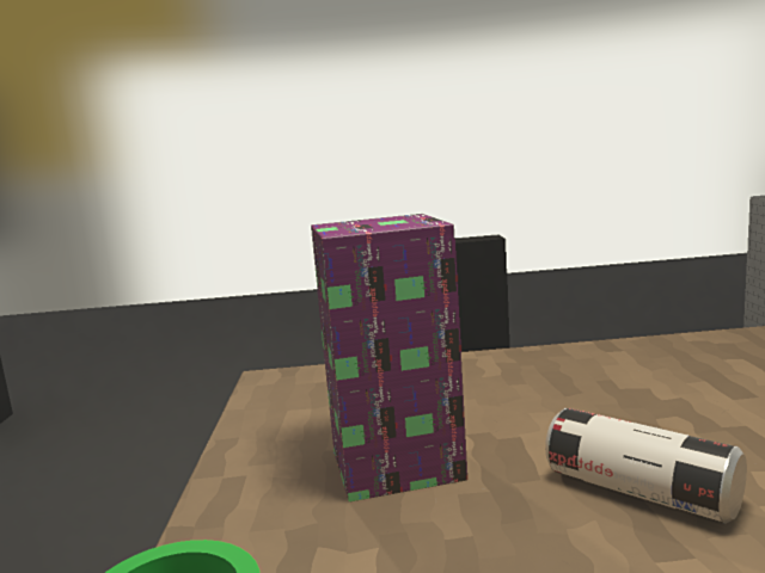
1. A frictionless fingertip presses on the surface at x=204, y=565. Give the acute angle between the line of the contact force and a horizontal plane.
0 deg
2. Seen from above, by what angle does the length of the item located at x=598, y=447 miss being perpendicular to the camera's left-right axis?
47 deg
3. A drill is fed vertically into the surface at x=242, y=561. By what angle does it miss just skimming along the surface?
90 deg
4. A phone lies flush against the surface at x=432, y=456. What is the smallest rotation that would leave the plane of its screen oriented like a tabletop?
90 deg
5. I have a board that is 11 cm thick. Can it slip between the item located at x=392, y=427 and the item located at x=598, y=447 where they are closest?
no
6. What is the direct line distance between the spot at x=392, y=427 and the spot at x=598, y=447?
16 cm
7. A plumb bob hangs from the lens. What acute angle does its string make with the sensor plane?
13 deg
